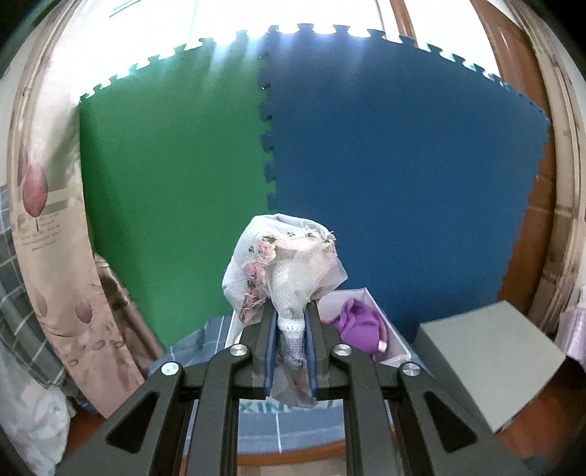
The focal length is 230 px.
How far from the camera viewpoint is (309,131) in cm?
46.0

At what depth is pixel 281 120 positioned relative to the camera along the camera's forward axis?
44.4 centimetres

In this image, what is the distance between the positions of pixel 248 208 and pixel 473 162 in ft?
2.222

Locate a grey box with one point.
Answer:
(487,362)

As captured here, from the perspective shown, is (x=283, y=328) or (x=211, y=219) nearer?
(x=283, y=328)

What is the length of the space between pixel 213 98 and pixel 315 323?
537 millimetres

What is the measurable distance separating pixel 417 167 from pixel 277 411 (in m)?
0.633

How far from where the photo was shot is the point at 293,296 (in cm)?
10.4

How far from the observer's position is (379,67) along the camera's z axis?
0.368 m

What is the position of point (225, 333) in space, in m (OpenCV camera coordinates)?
(-0.163, 0.209, 0.513)

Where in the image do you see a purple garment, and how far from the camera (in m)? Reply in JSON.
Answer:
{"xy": [361, 323], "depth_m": 0.379}

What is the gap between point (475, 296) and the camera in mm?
665

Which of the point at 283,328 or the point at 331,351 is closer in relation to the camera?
the point at 331,351

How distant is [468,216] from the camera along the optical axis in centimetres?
55.6

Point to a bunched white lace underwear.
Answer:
(284, 265)

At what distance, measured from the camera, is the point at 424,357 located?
1.660 ft

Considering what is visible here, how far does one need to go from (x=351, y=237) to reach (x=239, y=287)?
1.591 ft

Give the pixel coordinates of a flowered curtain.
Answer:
(55,256)

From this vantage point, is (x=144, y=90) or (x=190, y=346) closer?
(x=144, y=90)

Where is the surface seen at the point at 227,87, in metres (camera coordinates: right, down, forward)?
(-0.145, -0.369, 0.406)

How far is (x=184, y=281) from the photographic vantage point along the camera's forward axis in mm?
613
